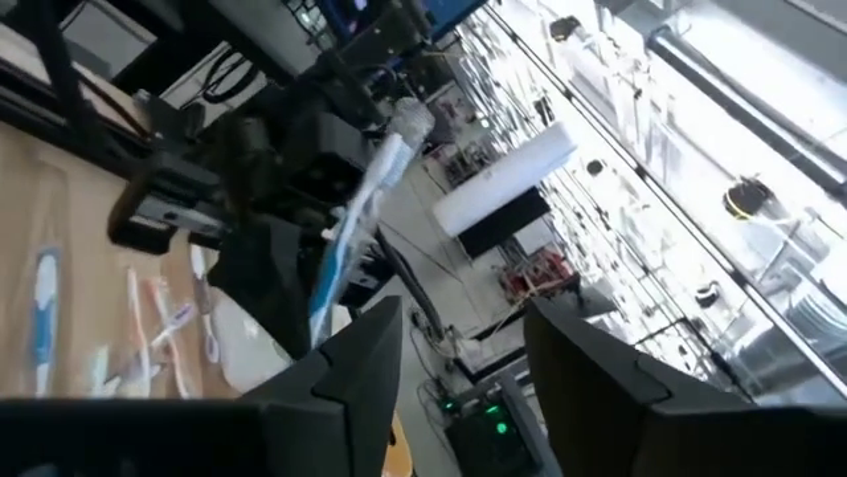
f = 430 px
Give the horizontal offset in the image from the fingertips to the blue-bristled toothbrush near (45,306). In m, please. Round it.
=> Close to 0.33 m to the left.
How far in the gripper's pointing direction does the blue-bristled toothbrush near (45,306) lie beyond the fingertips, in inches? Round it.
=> Close to 9 in.
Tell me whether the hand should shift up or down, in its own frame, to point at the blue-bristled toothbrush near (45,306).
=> You'd move down.
